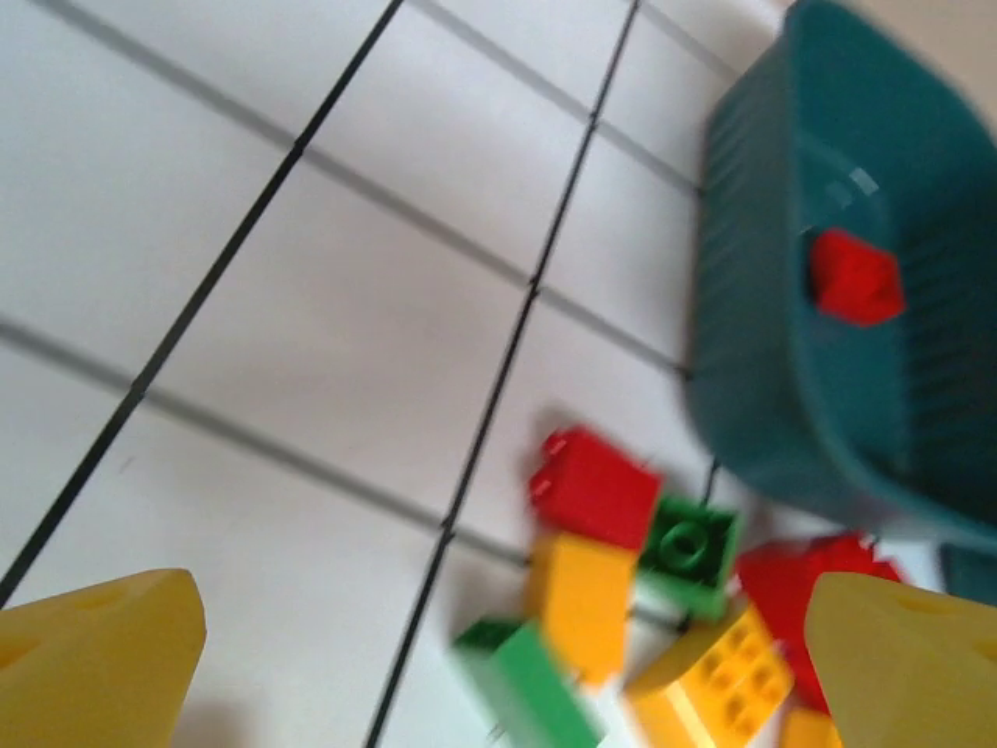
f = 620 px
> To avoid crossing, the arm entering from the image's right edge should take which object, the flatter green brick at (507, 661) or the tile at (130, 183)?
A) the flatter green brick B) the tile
A) the flatter green brick
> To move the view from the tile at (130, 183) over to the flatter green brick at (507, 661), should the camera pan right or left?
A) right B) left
A) right
